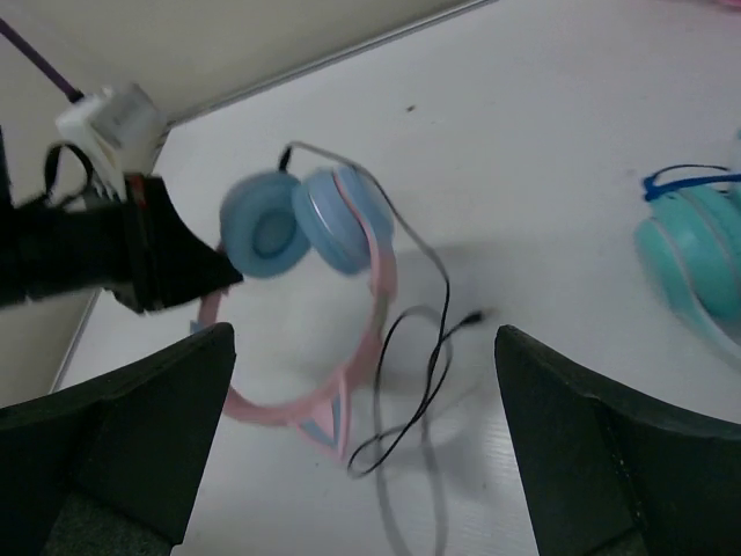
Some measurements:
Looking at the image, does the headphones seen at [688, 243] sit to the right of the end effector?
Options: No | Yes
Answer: Yes
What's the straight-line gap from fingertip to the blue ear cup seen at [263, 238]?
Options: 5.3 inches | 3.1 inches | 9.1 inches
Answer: 9.1 inches
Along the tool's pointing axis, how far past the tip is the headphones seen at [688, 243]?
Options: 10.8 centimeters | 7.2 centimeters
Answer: 10.8 centimeters
